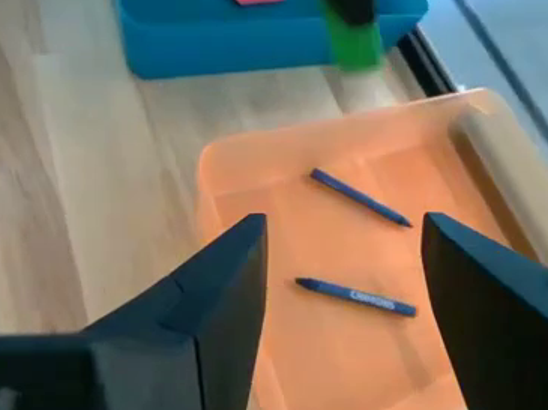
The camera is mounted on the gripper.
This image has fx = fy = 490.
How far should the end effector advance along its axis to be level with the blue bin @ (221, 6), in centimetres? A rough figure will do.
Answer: 36 cm.
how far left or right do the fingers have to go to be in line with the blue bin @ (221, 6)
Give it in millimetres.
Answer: 87 mm left.
